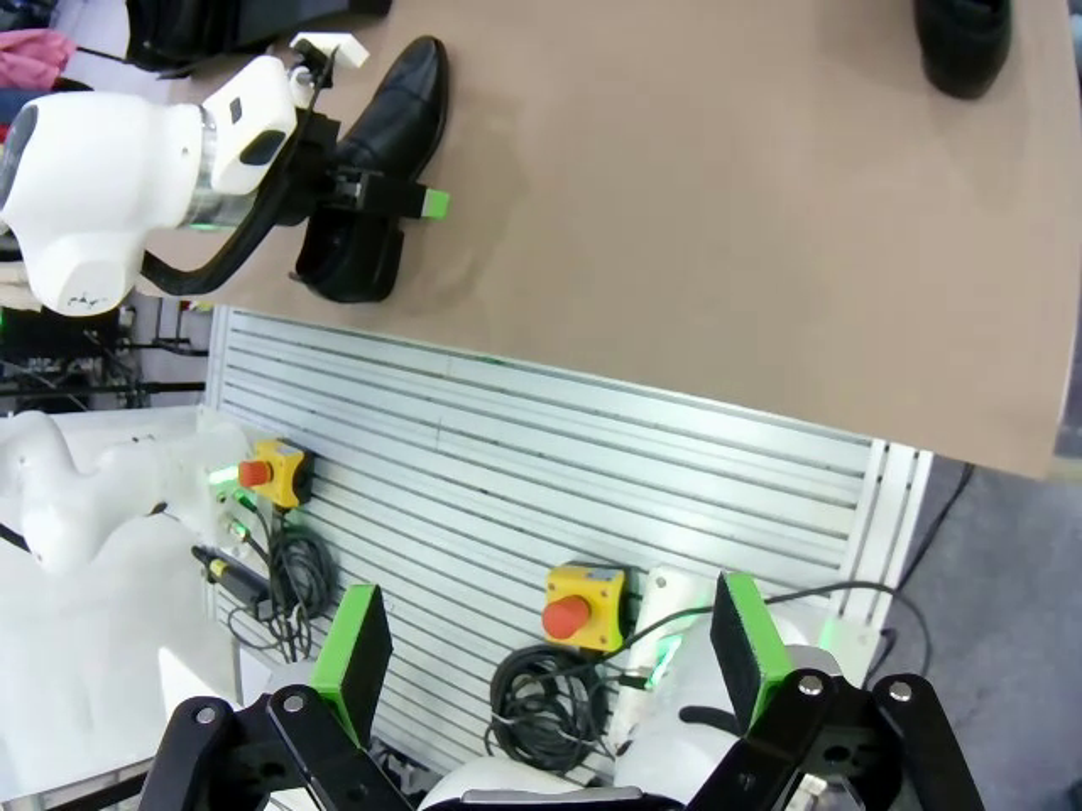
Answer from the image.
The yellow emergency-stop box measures 73 mm across.
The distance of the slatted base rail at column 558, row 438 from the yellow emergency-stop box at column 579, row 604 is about 180 mm.
